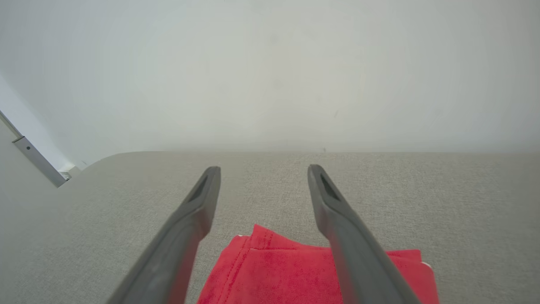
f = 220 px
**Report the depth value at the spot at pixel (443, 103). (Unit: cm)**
38.9

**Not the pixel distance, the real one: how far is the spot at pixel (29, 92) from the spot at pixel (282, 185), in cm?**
102.4

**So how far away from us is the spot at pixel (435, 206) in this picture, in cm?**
21.8

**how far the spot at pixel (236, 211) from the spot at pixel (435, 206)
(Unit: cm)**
22.2

